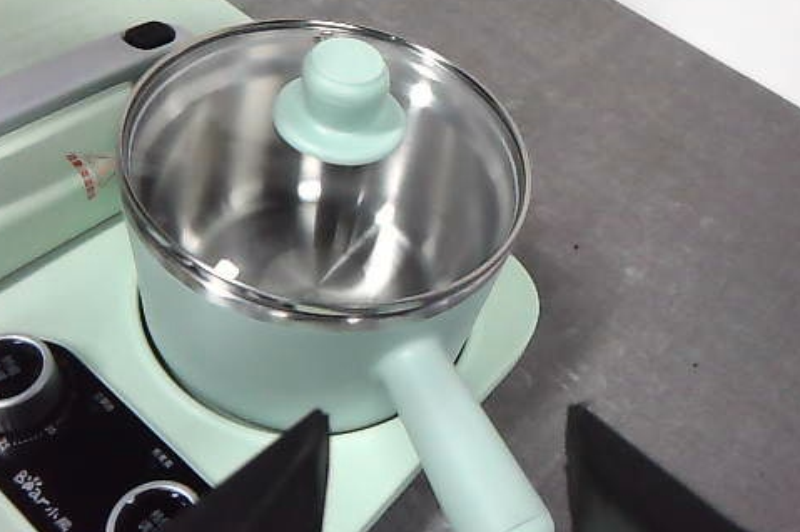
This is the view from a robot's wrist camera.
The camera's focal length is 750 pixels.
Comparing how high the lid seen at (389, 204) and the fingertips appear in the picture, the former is higher.
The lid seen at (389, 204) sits 215 mm from the gripper's fingertips.
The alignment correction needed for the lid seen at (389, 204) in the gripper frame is 25 mm to the left and 28 mm down.
